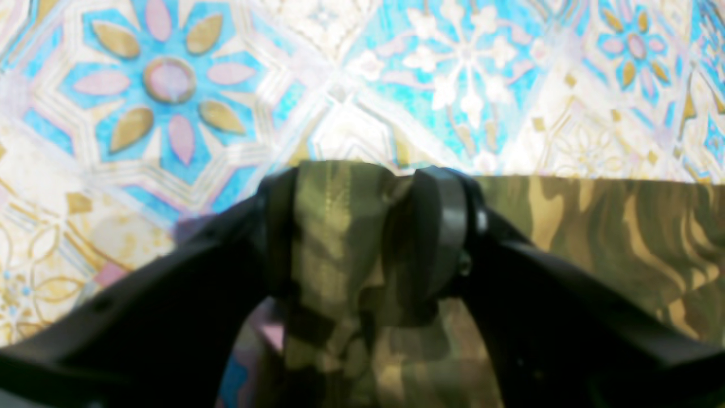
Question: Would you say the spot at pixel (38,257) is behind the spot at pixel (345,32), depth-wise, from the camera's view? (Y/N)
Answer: N

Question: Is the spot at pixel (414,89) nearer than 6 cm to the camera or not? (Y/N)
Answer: N

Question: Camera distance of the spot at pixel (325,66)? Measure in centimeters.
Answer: 12.4

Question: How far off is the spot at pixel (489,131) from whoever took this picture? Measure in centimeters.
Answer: 13.7

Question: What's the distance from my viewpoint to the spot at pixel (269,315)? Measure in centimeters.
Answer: 10.2

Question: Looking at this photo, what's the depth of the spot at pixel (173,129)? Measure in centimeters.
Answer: 10.9

